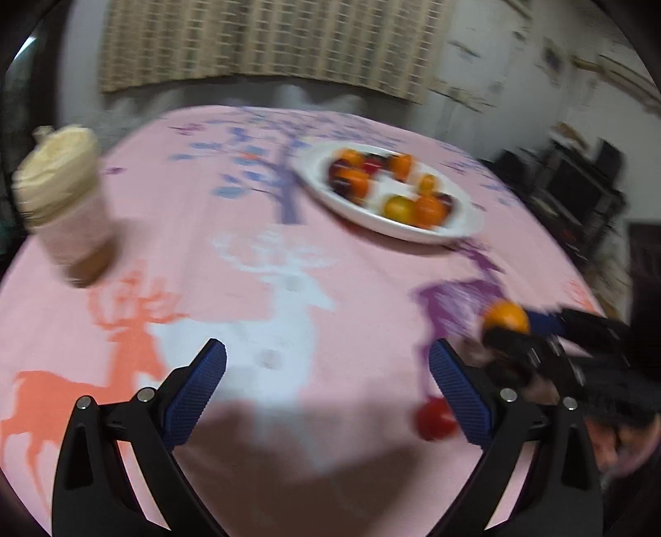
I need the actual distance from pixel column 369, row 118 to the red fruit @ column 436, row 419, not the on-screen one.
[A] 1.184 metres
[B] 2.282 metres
[A] 1.184 metres
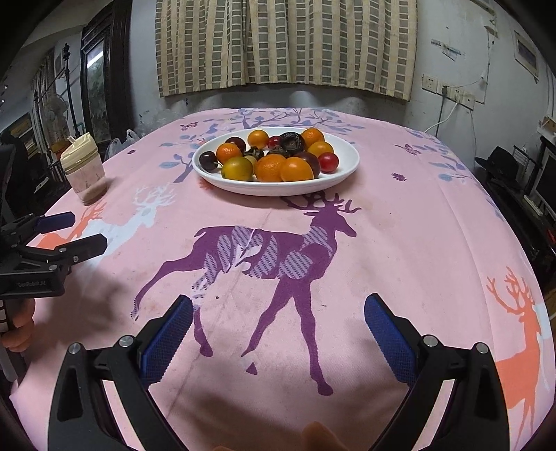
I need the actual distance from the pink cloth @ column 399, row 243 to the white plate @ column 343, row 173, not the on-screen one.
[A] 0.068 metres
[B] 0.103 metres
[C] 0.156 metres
[B] 0.103 metres
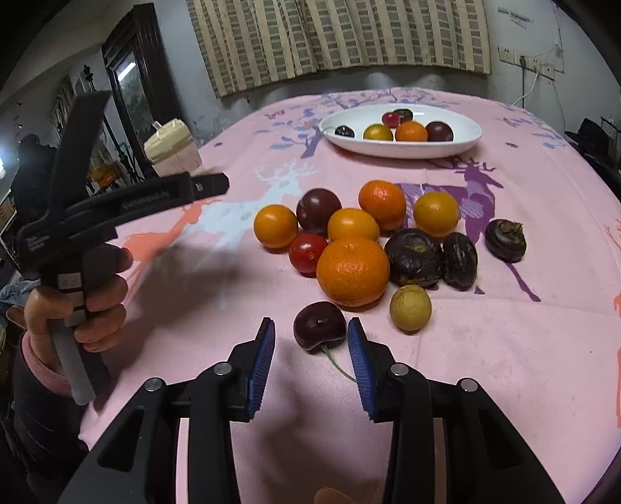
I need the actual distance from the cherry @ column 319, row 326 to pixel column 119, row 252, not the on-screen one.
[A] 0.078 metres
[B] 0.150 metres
[B] 0.150 metres
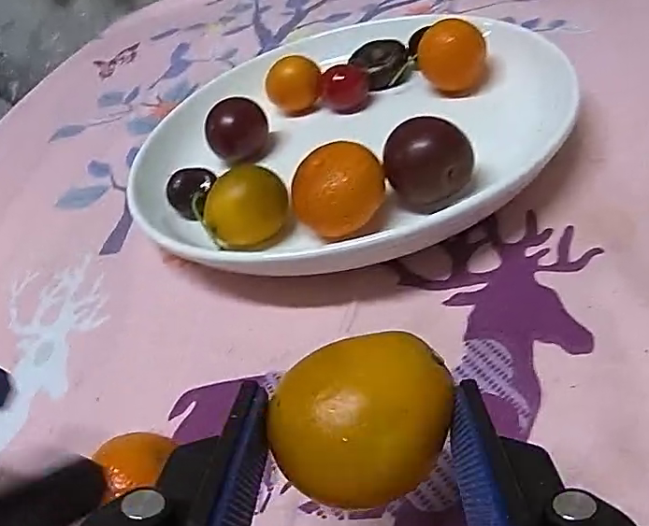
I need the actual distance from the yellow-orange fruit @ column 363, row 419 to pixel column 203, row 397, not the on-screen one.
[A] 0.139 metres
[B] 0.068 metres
[A] 0.139 metres
